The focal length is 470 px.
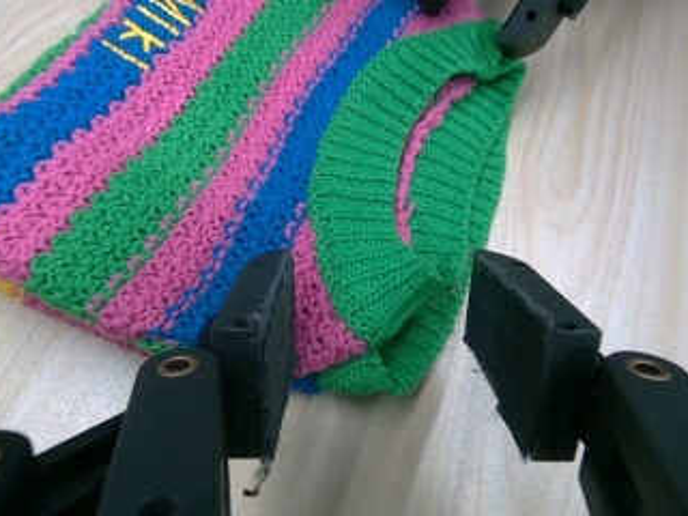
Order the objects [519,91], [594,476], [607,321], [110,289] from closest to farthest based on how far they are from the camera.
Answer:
[594,476], [110,289], [607,321], [519,91]

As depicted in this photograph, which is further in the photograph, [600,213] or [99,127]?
[600,213]

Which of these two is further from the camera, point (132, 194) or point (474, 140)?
point (474, 140)

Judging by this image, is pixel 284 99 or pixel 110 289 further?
pixel 284 99

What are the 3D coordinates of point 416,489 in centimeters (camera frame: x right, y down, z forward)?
(1.7, 5.4, 10.8)

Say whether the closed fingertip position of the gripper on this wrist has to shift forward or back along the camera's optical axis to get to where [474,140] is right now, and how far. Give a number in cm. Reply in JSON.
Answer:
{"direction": "forward", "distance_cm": 3.3}

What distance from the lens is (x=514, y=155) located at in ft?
0.507

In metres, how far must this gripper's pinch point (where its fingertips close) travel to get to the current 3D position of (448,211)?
0.032

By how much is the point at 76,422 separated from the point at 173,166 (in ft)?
0.212

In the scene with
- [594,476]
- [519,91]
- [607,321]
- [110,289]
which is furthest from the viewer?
[519,91]

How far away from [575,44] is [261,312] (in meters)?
0.178

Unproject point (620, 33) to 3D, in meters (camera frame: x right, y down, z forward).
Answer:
(0.112, -0.091, 0.188)

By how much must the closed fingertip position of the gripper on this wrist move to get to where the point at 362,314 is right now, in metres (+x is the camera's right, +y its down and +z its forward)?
(-0.005, 0.005, -0.012)

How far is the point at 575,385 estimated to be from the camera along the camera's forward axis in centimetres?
6.7

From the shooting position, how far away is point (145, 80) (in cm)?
12.4

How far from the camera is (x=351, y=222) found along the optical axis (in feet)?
0.399

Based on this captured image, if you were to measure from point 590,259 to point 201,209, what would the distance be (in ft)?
0.369

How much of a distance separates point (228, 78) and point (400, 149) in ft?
0.174

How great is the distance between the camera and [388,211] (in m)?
0.125

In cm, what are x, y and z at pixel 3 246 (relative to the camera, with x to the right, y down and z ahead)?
(-7.1, -0.2, 9.6)

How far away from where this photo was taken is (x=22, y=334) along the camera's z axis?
115mm

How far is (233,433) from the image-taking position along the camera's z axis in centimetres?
7.1

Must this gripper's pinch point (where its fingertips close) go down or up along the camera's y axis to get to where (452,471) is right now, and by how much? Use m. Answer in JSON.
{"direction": "down", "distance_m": 0.043}

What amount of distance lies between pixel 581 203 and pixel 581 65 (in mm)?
65

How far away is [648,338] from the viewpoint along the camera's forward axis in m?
0.130

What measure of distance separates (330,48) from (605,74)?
10.9 centimetres

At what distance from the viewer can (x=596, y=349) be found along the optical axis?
6.5 centimetres
